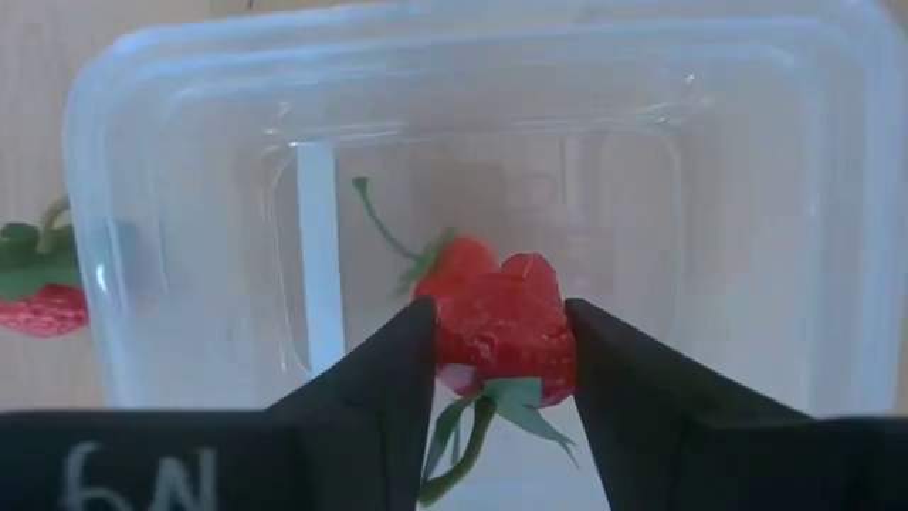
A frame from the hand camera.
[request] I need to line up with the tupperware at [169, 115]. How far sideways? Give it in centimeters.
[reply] left: 10.2
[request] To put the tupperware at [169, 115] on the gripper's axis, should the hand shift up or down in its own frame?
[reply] up
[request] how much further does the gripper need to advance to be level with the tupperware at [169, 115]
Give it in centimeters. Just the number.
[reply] 5.7
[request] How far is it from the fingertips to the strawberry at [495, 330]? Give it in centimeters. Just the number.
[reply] 1.3
